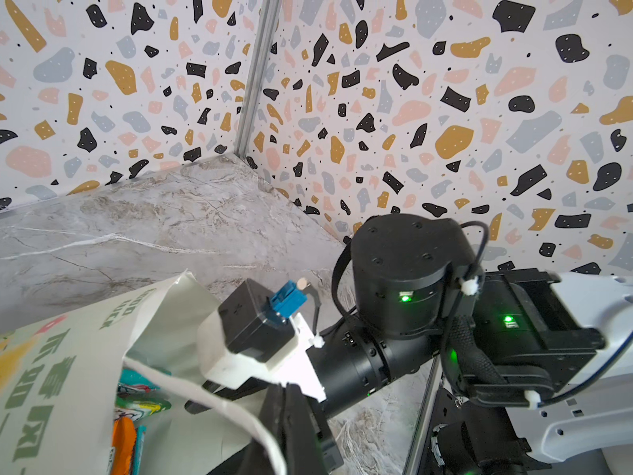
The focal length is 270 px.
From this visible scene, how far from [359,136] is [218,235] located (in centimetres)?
39.8

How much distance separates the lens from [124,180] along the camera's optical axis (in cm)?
55.7

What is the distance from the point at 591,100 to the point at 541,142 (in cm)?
7.4

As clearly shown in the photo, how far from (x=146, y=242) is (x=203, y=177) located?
0.799 ft

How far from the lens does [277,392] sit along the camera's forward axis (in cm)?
8.5

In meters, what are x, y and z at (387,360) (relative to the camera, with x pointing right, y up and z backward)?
(0.050, -0.084, -0.198)

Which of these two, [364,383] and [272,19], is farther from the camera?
[272,19]

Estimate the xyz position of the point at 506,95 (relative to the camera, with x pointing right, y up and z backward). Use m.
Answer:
(0.336, 0.237, -0.525)

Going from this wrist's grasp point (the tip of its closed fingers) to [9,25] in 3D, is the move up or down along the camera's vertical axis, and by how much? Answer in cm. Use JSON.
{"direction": "up", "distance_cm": 31.2}

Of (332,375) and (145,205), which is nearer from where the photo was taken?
(332,375)

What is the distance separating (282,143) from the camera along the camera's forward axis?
2.498 ft

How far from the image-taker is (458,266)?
0.16 meters

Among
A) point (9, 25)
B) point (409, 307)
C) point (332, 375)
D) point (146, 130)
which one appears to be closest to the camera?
point (409, 307)

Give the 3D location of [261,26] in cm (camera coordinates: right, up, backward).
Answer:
(-13.5, 46.8, -63.4)

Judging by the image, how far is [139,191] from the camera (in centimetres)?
52.9

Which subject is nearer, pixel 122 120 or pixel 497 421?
pixel 497 421

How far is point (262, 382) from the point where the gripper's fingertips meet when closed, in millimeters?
74

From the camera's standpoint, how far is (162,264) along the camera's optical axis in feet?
1.45

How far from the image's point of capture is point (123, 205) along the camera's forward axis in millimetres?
490

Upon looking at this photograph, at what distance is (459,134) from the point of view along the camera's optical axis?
576 mm

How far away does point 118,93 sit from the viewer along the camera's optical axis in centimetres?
46.0

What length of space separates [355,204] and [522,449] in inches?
20.66

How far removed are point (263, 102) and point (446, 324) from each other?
729 millimetres

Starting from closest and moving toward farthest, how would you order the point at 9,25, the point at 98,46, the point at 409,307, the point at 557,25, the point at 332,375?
1. the point at 409,307
2. the point at 332,375
3. the point at 9,25
4. the point at 98,46
5. the point at 557,25

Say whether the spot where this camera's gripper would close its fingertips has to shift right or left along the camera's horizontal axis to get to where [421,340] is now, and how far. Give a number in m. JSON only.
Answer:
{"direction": "right", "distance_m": 0.087}

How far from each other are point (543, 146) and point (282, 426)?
2.122 ft

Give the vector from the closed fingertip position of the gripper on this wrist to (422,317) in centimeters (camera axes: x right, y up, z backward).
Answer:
(7.5, 0.7, -7.9)
